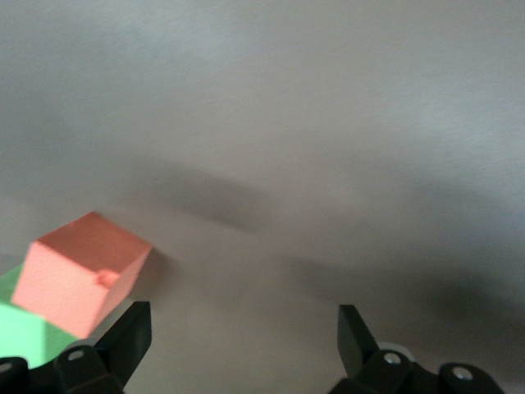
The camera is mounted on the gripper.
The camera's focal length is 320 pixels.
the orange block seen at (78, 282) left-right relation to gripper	left
